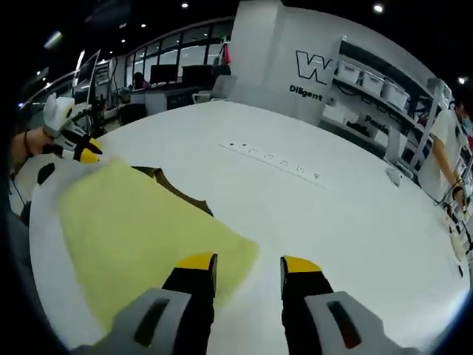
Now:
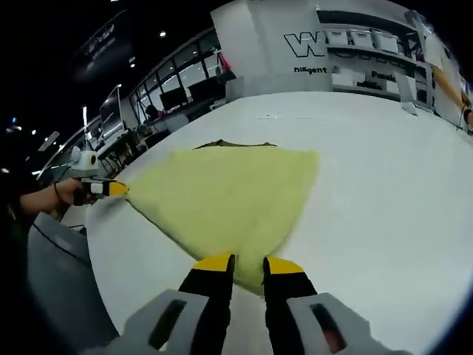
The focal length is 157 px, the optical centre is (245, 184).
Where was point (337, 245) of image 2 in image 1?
out of view
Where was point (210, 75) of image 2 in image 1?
[207, 63]
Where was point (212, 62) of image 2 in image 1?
[215, 50]
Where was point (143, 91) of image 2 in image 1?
[142, 54]
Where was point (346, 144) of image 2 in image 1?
[302, 232]
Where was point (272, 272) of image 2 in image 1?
on the gripper
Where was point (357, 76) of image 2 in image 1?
[350, 115]
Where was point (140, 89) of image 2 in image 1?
[140, 52]
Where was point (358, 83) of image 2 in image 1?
[348, 123]
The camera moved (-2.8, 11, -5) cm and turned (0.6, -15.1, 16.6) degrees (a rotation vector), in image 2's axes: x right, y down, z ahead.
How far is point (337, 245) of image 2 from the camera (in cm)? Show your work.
Match in image 1: out of view, so can't triangulate
Depth by eye ≈ 11.3 cm
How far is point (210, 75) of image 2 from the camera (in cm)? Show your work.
Match in image 1: (207, 63)
Lens distortion: too large to triangulate
Depth by eye ≈ 301.9 cm
